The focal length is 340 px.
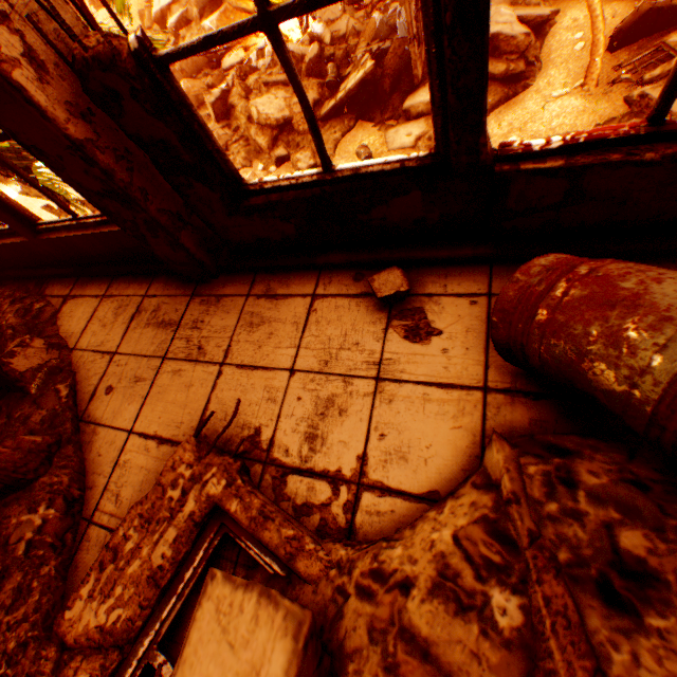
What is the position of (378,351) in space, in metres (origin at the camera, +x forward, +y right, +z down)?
(1.98, 0.23, 0.08)

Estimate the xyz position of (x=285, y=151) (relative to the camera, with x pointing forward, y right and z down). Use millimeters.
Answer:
(14305, -2257, -7890)

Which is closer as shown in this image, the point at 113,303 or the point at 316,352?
the point at 316,352

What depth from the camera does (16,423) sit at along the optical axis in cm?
248

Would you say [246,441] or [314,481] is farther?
[246,441]

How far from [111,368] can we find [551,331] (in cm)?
299

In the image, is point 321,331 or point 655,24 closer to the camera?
point 321,331

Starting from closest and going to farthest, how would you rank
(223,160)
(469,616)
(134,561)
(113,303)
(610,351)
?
1. (610,351)
2. (469,616)
3. (134,561)
4. (223,160)
5. (113,303)

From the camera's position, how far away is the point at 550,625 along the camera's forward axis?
1.02m

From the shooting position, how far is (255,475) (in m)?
1.89

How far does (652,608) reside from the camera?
98 centimetres

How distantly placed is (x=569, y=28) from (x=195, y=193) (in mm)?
17610

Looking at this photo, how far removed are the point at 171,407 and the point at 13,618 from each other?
1.28 m

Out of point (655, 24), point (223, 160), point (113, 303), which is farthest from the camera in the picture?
point (655, 24)

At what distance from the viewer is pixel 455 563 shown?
4.02ft

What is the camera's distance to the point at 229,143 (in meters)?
16.2

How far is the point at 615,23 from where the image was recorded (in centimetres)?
1193

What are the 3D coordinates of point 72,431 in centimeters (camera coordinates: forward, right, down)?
(244, -192, 67)

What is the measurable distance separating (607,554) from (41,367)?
12.1 ft

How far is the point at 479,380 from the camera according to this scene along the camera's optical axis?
172 centimetres

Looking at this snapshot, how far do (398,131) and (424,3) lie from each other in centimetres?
1363

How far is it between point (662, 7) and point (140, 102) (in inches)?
661

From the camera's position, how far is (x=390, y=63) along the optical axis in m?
13.0
